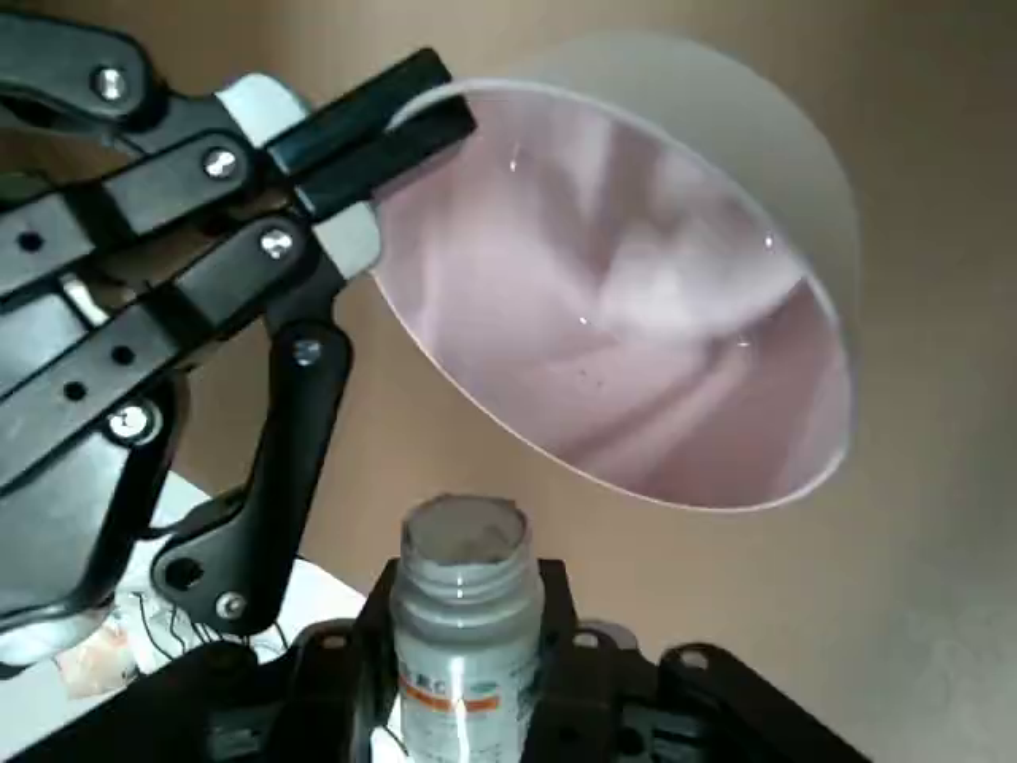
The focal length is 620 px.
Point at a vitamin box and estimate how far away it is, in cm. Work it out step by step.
Pixel: (458, 592)
Opposite edges: (393, 628), (541, 628)
Apparent size = 541 − 393 = 148 px
Actual size ≈ 2.9 cm
Depth = focal length × actual size / apparent size = 620 × 2.9 / 148 = 12.1 cm
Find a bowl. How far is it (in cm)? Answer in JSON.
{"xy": [636, 318], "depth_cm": 20.5}
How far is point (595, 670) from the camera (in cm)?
9.9
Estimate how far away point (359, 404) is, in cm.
57.5
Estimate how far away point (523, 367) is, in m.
0.206
